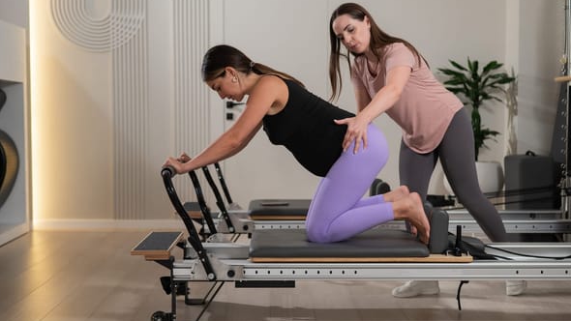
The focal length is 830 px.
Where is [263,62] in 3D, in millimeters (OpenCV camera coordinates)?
(-160, -722, 6119)

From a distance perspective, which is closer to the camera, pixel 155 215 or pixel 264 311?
pixel 264 311

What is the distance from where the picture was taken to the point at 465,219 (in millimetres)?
4332

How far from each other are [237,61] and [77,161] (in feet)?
11.1

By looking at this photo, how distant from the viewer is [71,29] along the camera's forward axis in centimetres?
599

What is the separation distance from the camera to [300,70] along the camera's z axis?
6.13 meters

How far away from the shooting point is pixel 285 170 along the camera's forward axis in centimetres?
617

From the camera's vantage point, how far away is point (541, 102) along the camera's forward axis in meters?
5.92

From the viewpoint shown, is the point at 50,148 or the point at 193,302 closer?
the point at 193,302

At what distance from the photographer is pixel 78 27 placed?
6.00 metres

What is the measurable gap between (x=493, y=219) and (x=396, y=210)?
58 centimetres

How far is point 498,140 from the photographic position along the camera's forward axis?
6.20 m

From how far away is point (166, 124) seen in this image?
6105 millimetres

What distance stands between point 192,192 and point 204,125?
51 cm

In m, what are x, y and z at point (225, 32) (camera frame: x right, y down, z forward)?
(-0.43, -0.94, 6.08)

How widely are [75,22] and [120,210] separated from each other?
1.40 meters

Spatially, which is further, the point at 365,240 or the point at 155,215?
the point at 155,215

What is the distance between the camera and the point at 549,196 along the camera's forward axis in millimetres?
4911

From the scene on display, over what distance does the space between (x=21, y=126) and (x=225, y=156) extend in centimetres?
293

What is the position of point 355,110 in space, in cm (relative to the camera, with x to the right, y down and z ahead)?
(53, -38, 627)

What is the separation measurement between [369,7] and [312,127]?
131 inches
